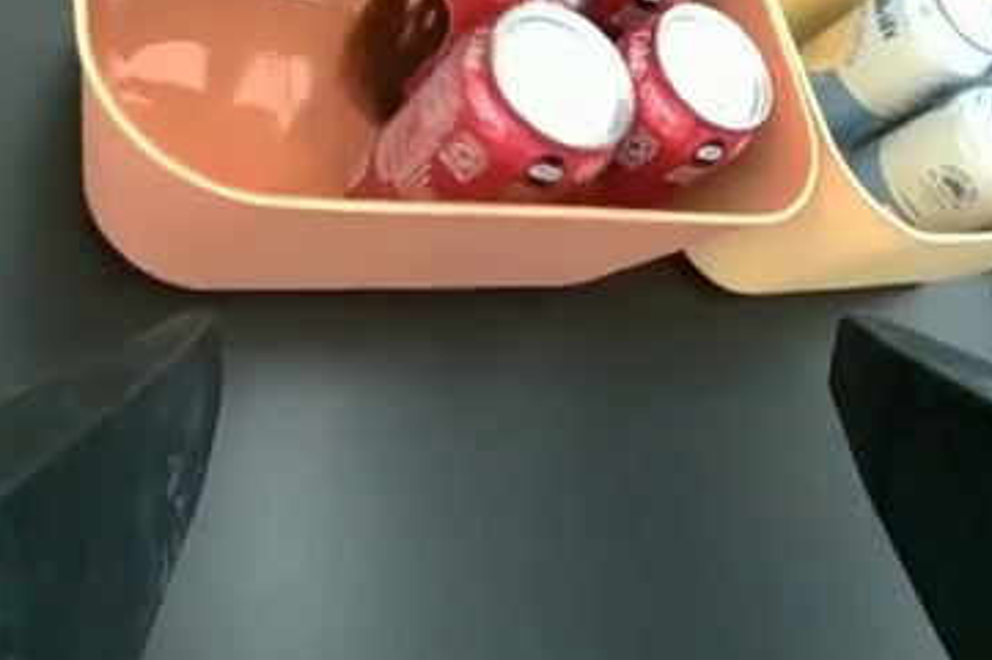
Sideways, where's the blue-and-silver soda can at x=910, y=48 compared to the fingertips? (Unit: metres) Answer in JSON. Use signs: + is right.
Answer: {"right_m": 0.225}
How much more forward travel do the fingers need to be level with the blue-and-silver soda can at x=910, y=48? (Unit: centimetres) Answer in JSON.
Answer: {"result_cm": 35.2}
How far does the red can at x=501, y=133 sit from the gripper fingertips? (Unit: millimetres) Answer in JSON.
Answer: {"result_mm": 186}
